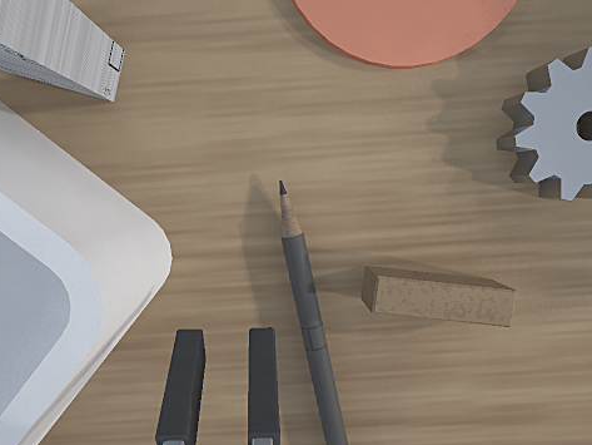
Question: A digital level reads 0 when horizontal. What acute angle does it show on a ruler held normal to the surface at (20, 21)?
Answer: 0 degrees

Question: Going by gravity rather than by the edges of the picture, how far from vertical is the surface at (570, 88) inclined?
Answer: 90 degrees

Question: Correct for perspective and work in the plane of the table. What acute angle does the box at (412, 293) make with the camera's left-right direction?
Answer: 7 degrees

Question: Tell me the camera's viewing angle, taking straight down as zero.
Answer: 6 degrees

